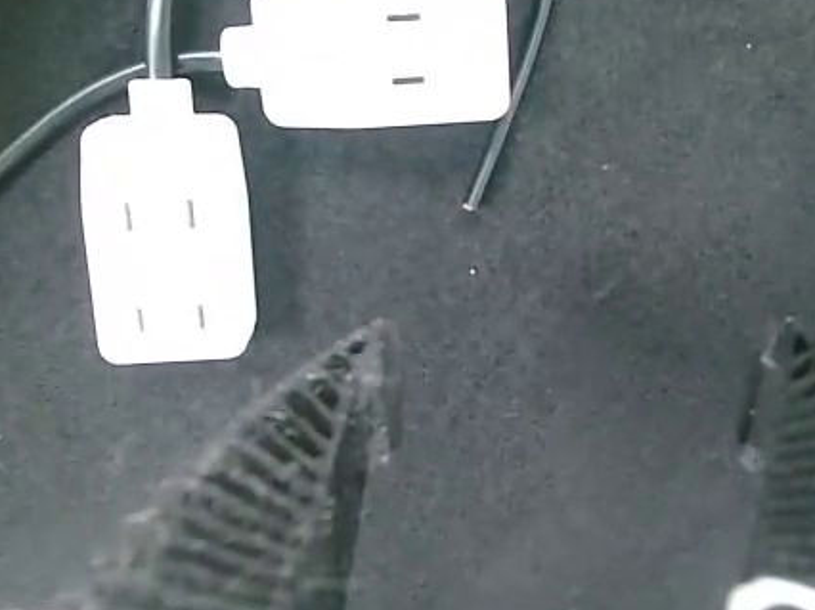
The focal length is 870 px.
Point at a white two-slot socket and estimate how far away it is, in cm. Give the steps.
Position in the image: (368, 46)
Edge pixels: (223, 59), (507, 41)
Apparent size = sqrt((507 - 223)**2 + (59 - 41)**2) = 285 px
Actual size ~ 5.6 cm
Distance from the camera = focal length * actual size / apparent size = 870 * 5.6 / 285 = 17.1 cm
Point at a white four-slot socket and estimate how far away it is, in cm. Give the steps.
Position in the image: (167, 234)
Edge pixels: (156, 81), (176, 360)
Apparent size = sqrt((176 - 156)**2 + (360 - 81)**2) = 280 px
Actual size ~ 5.6 cm
Distance from the camera = focal length * actual size / apparent size = 870 * 5.6 / 280 = 17.4 cm
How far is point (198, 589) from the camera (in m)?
0.083
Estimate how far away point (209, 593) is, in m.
0.083
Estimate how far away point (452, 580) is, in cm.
21.7
